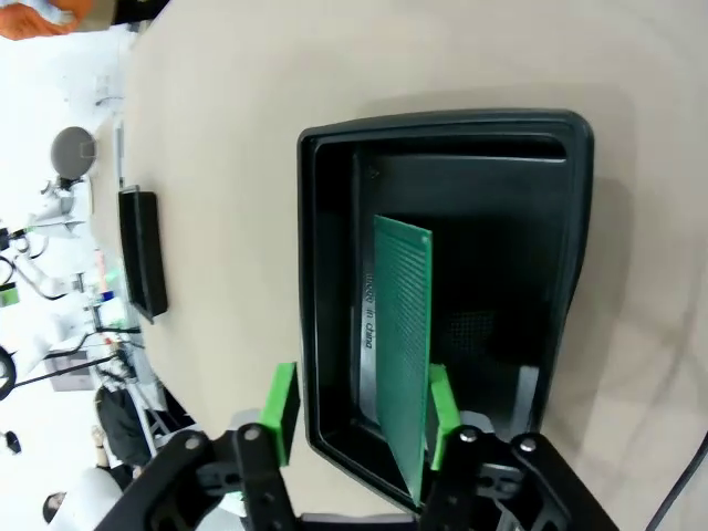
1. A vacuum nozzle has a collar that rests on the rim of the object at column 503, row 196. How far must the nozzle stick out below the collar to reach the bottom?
2.9 cm
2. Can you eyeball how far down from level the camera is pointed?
43°
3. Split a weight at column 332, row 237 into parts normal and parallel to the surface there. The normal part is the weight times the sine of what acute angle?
7°
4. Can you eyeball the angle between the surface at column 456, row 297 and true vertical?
88°
